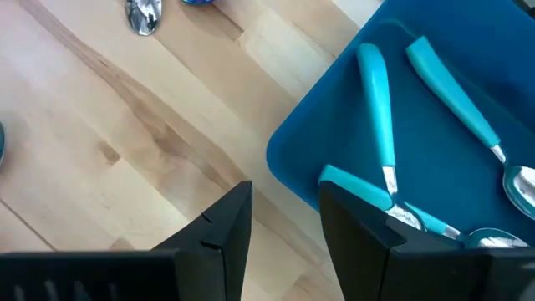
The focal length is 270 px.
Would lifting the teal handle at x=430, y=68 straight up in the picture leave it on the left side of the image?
no
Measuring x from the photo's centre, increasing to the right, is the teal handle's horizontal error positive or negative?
positive
